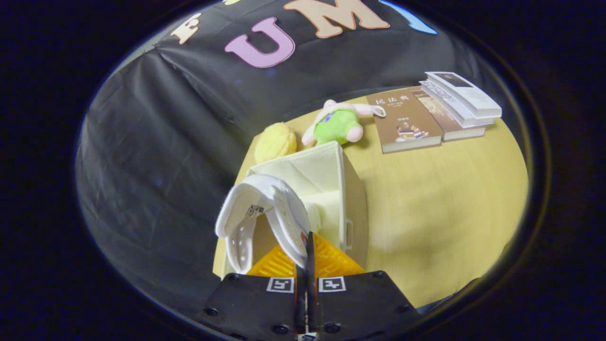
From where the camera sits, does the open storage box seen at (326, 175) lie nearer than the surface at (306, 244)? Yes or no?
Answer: no
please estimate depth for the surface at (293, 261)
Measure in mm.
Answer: 92 mm
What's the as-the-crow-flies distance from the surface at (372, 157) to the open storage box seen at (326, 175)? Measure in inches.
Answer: 6.1 in
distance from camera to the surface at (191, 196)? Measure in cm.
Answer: 60.7 cm
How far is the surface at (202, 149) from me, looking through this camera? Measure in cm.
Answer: 69.7 cm
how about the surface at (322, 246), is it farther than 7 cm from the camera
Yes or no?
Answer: yes
